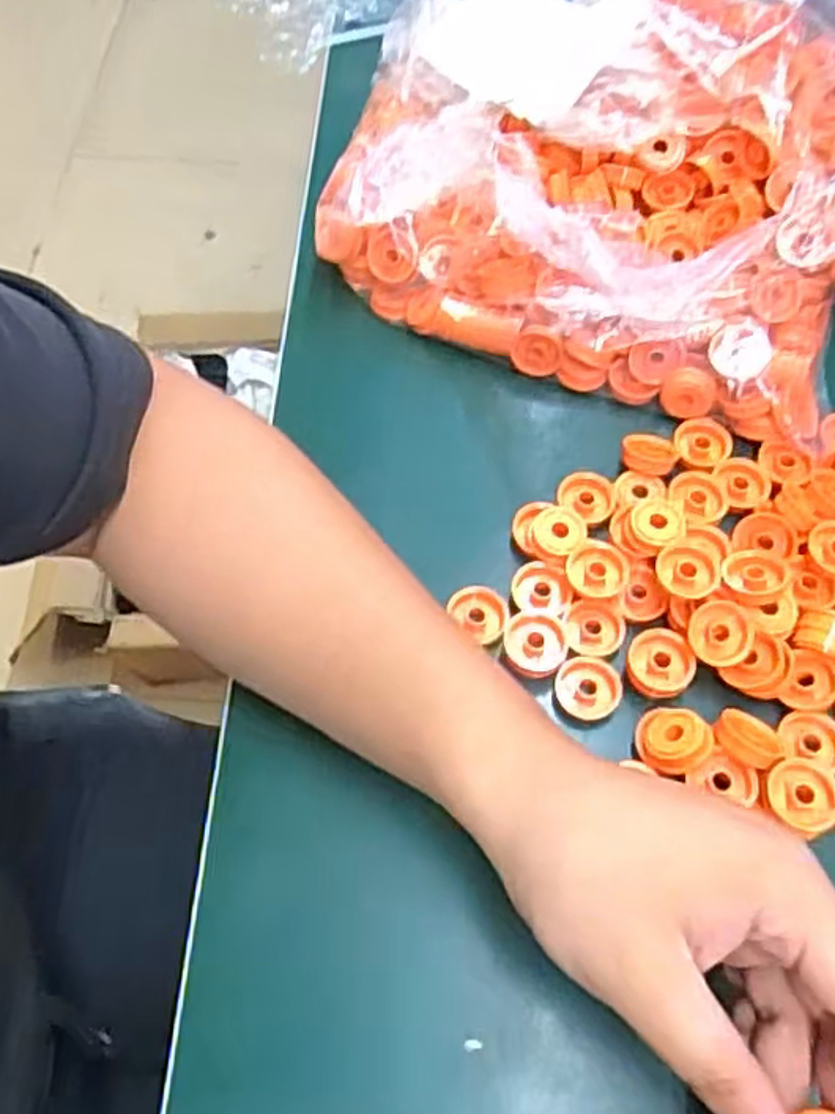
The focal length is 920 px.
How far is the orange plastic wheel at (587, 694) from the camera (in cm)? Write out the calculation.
Edge pixels: (552, 690), (622, 690)
Actual size ≈ 2.9 cm
Size in the image = 622 - 552 = 70 px
Depth = focal length · actual size / size in the image = 920 · 2.9 / 70 = 38.1 cm
